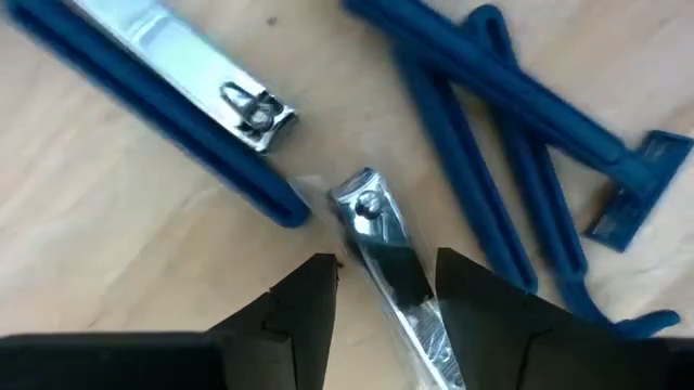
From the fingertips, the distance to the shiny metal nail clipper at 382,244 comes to 14mm.
